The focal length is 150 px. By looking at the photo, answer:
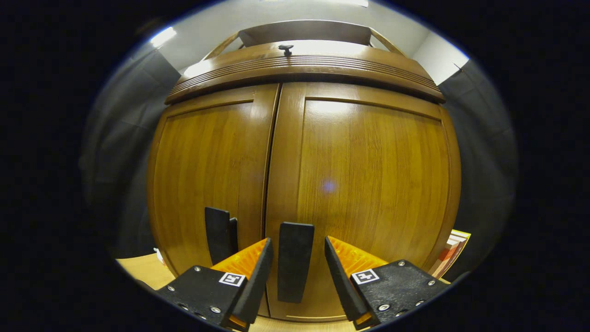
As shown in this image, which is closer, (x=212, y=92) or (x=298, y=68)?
(x=298, y=68)

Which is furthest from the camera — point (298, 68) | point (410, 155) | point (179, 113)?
point (179, 113)

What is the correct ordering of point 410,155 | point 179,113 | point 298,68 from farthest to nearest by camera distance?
point 179,113 > point 298,68 > point 410,155

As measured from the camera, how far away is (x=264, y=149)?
181 millimetres

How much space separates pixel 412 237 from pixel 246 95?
0.339 metres

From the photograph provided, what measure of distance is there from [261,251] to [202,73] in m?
0.396

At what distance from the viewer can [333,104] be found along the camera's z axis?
0.173m

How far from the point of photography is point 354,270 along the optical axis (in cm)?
7.4

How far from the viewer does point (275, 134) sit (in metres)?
0.180

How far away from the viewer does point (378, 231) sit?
146 mm

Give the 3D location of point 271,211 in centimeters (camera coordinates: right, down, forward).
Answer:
(-3.0, 5.7, 16.8)

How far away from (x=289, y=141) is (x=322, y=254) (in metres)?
0.164

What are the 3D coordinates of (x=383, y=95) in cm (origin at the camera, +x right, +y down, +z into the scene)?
(12.6, -12.1, 16.1)

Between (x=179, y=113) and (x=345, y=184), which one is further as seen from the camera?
(x=179, y=113)

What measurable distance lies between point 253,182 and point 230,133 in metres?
0.088

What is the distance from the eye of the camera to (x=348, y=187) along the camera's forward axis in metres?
0.159

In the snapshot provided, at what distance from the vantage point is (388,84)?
161 mm

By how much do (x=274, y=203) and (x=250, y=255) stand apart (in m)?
0.076

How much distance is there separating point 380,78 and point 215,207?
332mm

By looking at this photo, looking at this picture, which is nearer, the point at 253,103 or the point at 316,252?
the point at 316,252

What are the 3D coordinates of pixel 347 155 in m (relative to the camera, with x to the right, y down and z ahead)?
(0.060, -0.019, 0.163)

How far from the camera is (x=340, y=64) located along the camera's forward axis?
0.175 m

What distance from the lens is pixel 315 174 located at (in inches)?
6.55
